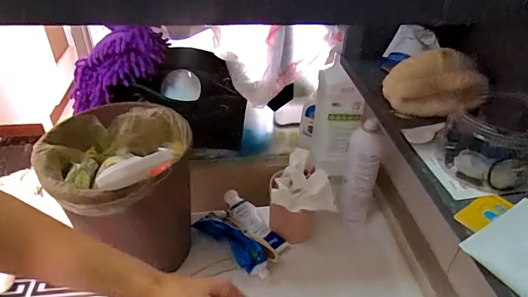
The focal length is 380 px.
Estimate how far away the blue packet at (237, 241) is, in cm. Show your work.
Edge pixels: (193, 223), (266, 275)
Real span ≈ 16.0 cm
Apparent span = sqrt((266 - 193)^2 + (275 - 223)^2) = 90 px
Distance = focal length * real span / apparent span = 380 * 16.0 / 90 = 67.6 cm
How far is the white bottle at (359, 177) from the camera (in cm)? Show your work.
Edge pixels: (370, 116), (356, 223)
Real span ≈ 19.2 cm
Apparent span = sqrt((370 - 356)^2 + (223 - 116)^2) = 108 px
Distance = focal length * real span / apparent span = 380 * 19.2 / 108 = 67.6 cm
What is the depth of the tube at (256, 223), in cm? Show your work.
Edge pixels: (223, 196), (284, 250)
Real span ≈ 15.4 cm
Apparent span = sqrt((284 - 223)^2 + (250 - 196)^2) = 81 px
Distance = focal length * real span / apparent span = 380 * 15.4 / 81 = 72.2 cm
